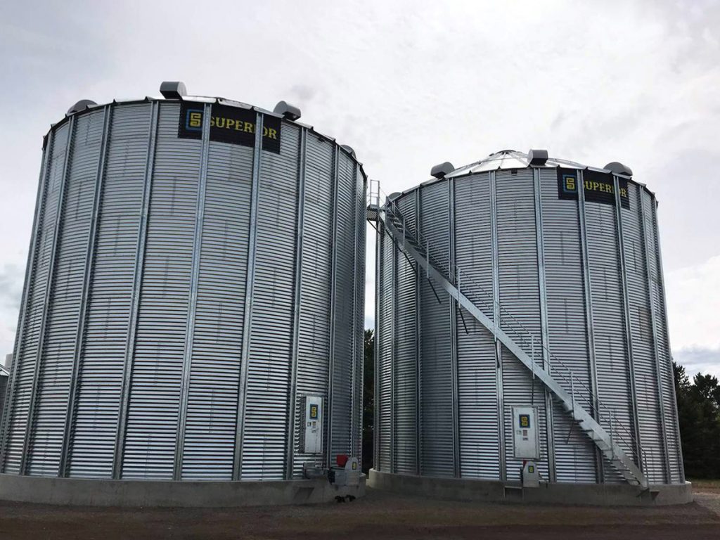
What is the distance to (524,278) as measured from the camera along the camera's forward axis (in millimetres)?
26234

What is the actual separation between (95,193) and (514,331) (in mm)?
16600

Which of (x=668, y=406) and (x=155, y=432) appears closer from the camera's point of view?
(x=155, y=432)

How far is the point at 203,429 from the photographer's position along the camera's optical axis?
2022 centimetres

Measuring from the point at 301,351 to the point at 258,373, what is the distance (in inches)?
75.4

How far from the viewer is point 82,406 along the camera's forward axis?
2030 centimetres

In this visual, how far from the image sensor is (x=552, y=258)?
26359 mm

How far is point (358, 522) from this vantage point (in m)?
18.0

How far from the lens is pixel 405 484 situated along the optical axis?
27.2 meters

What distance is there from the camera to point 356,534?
16.1 metres

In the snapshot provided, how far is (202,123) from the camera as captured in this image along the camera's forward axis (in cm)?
2302

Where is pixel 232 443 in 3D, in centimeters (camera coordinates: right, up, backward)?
(-404, -549, -2041)

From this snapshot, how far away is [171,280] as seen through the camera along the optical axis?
21219 mm

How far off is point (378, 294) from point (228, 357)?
1279cm

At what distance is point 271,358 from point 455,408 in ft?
28.0

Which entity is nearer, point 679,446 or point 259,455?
point 259,455

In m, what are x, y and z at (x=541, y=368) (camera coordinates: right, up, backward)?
(6.95, -3.79, -24.75)

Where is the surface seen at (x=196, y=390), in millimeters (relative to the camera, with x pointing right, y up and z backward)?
(-5187, -3826, -20453)

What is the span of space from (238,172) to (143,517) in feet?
38.4

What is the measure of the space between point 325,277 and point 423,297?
20.4 ft

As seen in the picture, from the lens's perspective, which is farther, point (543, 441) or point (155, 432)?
point (543, 441)
